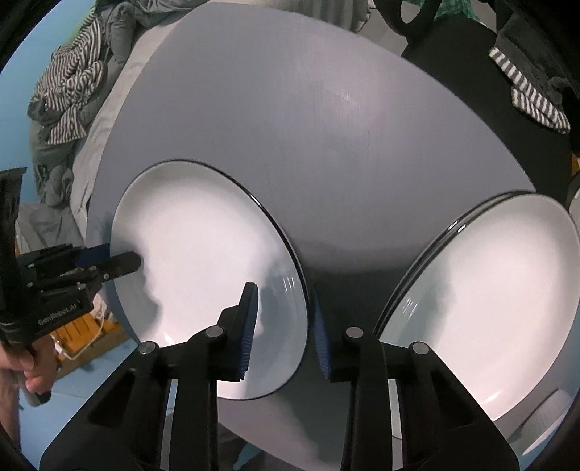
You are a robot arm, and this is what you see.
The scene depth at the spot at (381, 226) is 9.8 cm.
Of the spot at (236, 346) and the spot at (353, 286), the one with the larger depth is the spot at (353, 286).
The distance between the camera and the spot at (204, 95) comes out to 11.8 cm.
